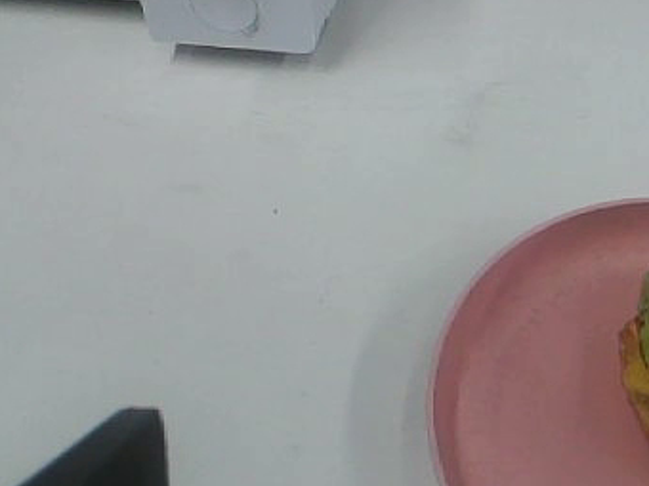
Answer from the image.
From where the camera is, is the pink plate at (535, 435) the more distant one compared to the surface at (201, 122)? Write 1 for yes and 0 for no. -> 0
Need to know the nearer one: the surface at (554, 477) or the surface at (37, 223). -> Comparing how far the surface at (554, 477) and the surface at (37, 223) are from the camera, the nearer is the surface at (554, 477).
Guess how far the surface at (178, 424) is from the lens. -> From the viewpoint of this photo, the surface at (178, 424) is 0.404 m away.
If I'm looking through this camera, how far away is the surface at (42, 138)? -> The estimated depth of the surface at (42, 138) from the camera is 0.526 m.
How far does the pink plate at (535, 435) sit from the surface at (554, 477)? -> The estimated distance from the pink plate at (535, 435) to the surface at (554, 477) is 0.019 m.
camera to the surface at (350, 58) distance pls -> The z-distance from the camera to the surface at (350, 58) is 0.549 m.
